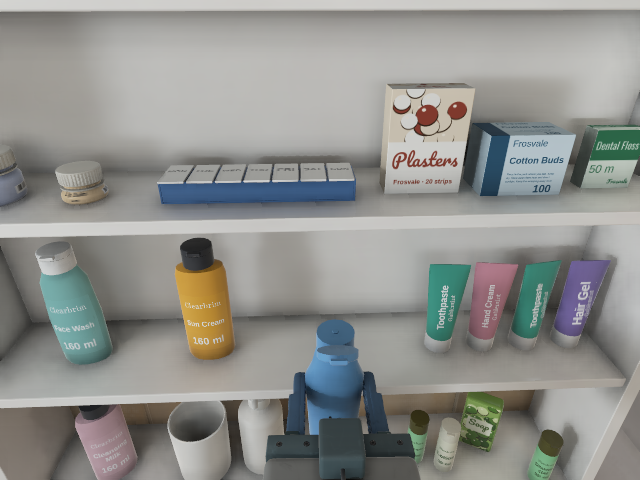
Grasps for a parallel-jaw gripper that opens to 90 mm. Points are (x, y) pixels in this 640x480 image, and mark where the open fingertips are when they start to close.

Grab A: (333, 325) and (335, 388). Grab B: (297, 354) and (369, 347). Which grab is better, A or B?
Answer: B

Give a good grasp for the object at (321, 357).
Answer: [[305, 360], [367, 358]]

